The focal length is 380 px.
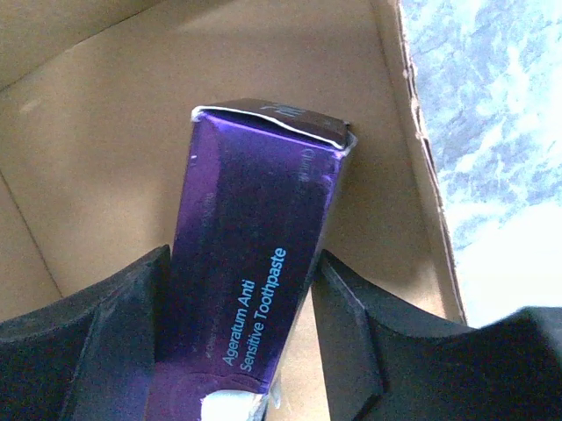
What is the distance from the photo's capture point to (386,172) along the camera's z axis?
142 mm

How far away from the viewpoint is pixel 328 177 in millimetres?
99

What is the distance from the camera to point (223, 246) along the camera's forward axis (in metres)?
0.109

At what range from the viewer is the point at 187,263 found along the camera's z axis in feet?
0.370

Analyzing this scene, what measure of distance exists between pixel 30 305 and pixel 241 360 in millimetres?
124

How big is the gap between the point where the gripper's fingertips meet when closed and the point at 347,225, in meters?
0.043

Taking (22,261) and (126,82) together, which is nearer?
(126,82)

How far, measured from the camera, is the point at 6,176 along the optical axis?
0.177 m

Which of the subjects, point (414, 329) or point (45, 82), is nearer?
point (414, 329)

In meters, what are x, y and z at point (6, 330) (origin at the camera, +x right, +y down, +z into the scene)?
(-0.052, 0.023, 0.068)

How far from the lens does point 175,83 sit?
14.6cm

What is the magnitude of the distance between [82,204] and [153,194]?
3.9cm

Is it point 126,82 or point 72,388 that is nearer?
point 72,388

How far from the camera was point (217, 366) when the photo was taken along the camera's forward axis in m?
0.120

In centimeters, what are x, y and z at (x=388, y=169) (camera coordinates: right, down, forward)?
(3.9, -1.5, 14.1)

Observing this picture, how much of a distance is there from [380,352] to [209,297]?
0.200 ft

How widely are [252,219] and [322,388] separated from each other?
11.1 centimetres

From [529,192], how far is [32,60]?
195mm

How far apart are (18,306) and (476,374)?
0.195 metres

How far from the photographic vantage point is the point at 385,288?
0.156m

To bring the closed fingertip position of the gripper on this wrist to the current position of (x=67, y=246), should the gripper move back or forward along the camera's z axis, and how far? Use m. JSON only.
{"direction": "forward", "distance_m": 0.034}

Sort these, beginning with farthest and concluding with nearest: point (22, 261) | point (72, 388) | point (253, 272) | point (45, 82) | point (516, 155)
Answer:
point (22, 261) > point (45, 82) > point (516, 155) > point (253, 272) > point (72, 388)

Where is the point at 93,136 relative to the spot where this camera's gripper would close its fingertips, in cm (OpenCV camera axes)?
(-6.6, -5.0, 1.2)

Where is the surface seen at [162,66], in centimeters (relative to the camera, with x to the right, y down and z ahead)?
(-4.6, -5.6, 14.5)

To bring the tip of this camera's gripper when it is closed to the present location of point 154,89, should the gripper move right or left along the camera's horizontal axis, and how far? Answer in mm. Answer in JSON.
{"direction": "left", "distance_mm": 35}

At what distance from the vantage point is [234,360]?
0.119 m

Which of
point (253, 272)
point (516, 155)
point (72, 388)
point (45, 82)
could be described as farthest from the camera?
point (45, 82)
